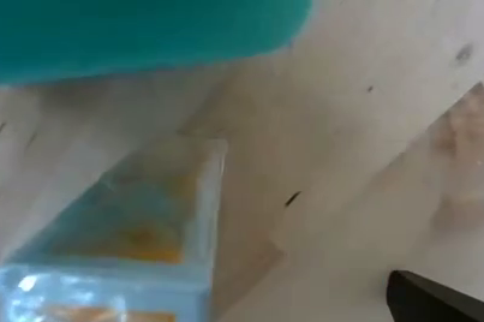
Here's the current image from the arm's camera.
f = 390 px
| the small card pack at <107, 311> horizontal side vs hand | left |
